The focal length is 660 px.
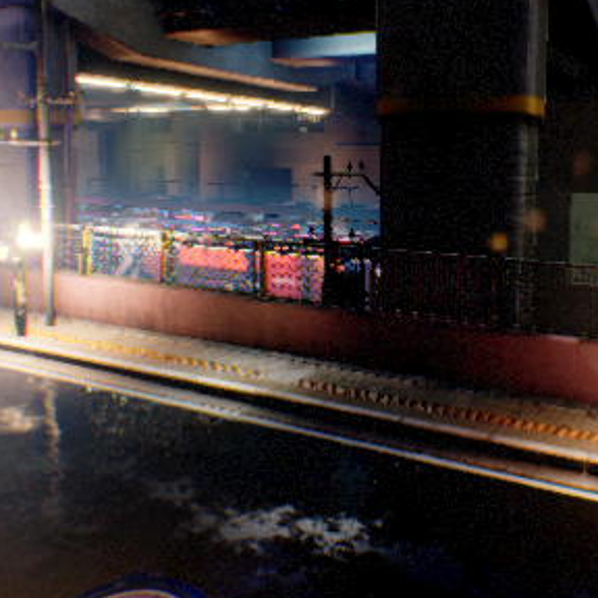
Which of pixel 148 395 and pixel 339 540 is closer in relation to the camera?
pixel 339 540

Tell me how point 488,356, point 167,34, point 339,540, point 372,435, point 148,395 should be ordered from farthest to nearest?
1. point 167,34
2. point 148,395
3. point 488,356
4. point 372,435
5. point 339,540

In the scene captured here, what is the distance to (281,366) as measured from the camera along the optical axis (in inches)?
507

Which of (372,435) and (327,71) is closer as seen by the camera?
(372,435)

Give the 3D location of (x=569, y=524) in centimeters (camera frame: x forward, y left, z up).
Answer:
(735, -308, -250)

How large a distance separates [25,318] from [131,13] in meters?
10.5

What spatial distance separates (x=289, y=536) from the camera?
7.60 m

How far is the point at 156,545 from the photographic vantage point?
767 centimetres

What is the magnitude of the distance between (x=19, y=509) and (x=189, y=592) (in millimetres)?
2816

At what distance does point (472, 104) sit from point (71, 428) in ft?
28.3

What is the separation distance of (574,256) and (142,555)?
17.1m

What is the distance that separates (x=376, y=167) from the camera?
199 ft

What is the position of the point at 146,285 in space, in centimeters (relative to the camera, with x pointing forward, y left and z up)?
(1571, 320, 42)

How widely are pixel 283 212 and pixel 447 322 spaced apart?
31.1 m

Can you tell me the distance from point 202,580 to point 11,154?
16.6 metres

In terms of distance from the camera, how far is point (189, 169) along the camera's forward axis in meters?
76.2

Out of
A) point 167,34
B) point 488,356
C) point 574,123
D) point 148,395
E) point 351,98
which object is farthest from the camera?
point 351,98

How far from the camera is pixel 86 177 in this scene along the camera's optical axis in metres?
61.8

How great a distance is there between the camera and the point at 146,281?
50.9 feet

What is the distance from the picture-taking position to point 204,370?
12809 millimetres

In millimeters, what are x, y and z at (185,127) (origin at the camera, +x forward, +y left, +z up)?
(74863, 11754, 19255)

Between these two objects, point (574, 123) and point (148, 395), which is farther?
point (574, 123)

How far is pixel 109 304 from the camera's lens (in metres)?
16.4
